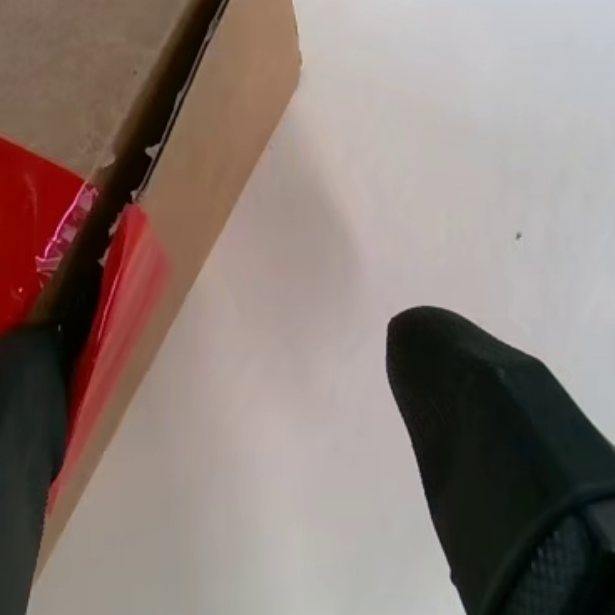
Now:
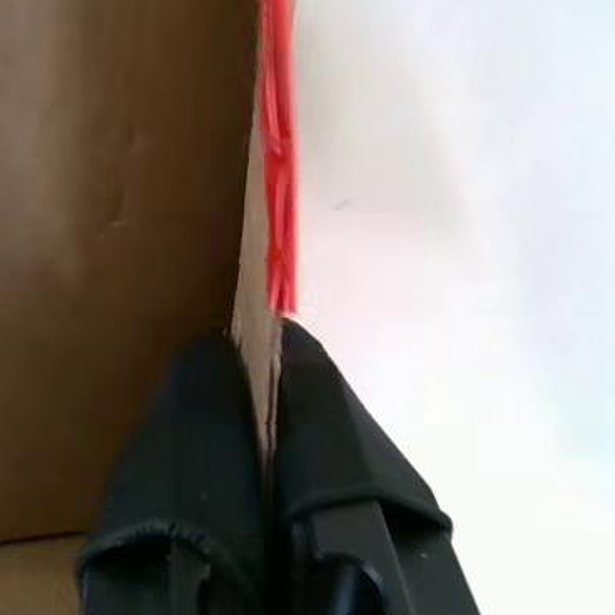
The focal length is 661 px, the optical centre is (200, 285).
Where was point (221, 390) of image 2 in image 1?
on the gripper
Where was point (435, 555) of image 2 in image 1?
on the gripper
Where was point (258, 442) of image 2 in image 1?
on the gripper
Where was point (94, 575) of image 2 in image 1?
on the gripper
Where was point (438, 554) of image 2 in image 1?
on the gripper
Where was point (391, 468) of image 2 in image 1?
on the gripper
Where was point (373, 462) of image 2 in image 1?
on the gripper
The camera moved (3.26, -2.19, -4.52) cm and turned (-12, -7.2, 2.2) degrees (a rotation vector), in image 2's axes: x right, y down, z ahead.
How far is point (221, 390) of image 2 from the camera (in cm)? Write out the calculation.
In image 1: it moves with the camera, so can't triangulate
Depth ≈ 7.0 cm
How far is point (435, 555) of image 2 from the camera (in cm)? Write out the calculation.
In image 1: it moves with the camera, so can't triangulate
Depth ≈ 6.1 cm
